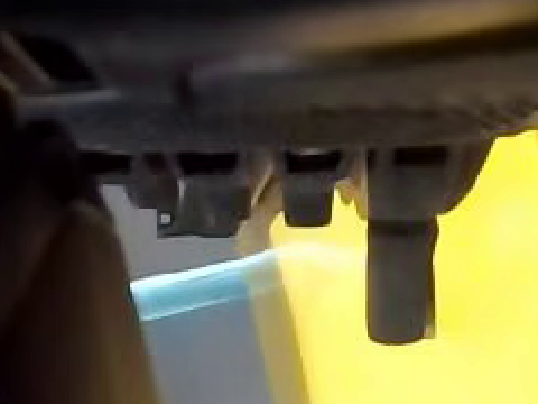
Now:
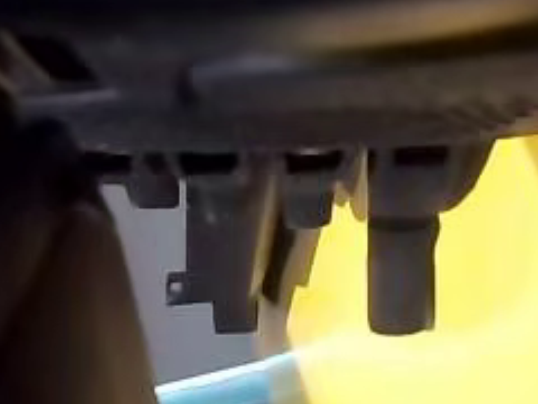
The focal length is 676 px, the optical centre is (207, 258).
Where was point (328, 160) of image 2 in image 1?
on the gripper
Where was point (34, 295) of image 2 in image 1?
on the gripper
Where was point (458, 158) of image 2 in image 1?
on the gripper
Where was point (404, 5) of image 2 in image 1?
on the gripper
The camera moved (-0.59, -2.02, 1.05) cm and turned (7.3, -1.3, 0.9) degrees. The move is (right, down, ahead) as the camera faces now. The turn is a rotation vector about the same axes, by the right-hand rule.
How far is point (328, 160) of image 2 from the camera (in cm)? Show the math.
In image 1: it moves with the camera, so can't triangulate
Estimated depth ≈ 9.7 cm
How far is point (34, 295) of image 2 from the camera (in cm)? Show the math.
In image 1: it moves with the camera, so can't triangulate
Estimated depth ≈ 5.7 cm
